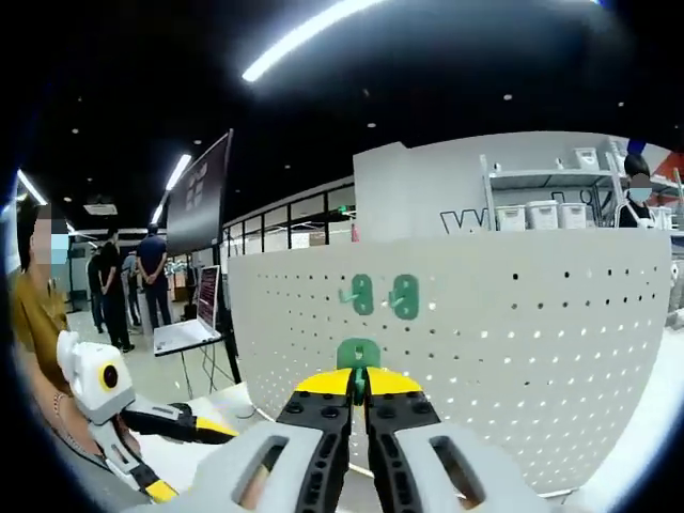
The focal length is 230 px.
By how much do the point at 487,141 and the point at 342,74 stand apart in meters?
1.851

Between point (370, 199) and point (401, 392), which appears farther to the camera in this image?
point (370, 199)

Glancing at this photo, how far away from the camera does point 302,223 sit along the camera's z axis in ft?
14.322

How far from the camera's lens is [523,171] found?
1519mm

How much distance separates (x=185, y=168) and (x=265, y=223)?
8.441 ft

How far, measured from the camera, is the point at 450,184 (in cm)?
243.4

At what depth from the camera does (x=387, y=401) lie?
73 mm

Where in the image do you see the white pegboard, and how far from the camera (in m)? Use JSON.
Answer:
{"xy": [514, 352], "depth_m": 0.156}

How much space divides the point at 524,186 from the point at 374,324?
245.4 centimetres

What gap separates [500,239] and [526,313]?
69mm

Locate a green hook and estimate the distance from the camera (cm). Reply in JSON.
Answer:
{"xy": [358, 354], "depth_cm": 12.6}

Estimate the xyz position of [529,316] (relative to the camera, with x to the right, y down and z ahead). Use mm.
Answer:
(151, 47, 150)

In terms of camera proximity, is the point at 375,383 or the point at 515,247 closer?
the point at 375,383

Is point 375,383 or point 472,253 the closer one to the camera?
point 375,383

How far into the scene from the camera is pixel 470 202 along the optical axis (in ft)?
7.606

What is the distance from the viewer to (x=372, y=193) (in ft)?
9.336

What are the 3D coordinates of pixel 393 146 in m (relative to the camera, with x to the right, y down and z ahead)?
(0.509, -1.530, 2.683)

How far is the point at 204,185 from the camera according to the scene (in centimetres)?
58.9

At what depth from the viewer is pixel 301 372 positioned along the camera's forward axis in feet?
1.023
